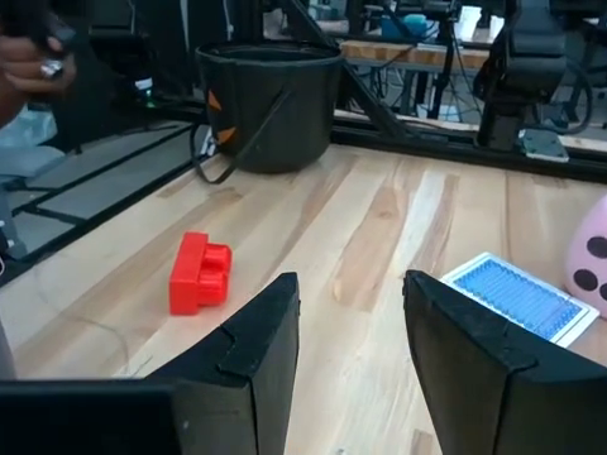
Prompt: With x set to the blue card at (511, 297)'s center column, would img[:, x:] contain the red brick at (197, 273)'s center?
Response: No

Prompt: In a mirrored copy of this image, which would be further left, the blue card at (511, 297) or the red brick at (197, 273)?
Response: The blue card

